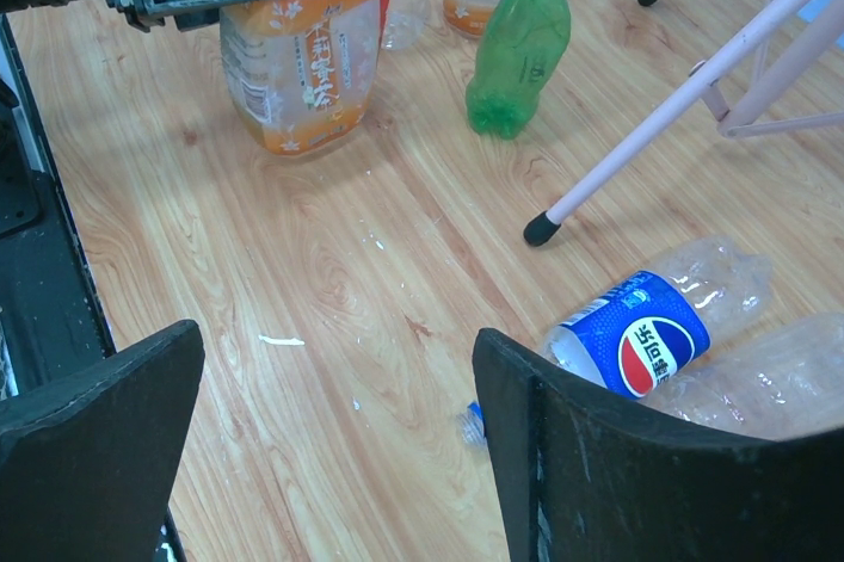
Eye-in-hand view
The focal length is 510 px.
**After an up-down flip of the picture, where would the green bottle at pixel x=524, y=39 sit relative to the orange bottle at pixel x=300, y=39: right or left?
A) left B) right**
B

**Moving sideways, through which edge could the Pepsi bottle at pixel x=690, y=300 leave the frame only after the longer trip: left or right?
A) right B) left**
B

**If you tore the picture into two strips with a vertical tear separating the orange bottle at pixel x=300, y=39 from the Pepsi bottle at pixel x=690, y=300, which strip would the orange bottle at pixel x=300, y=39 be on, the left or right strip?
A) left B) right**
A

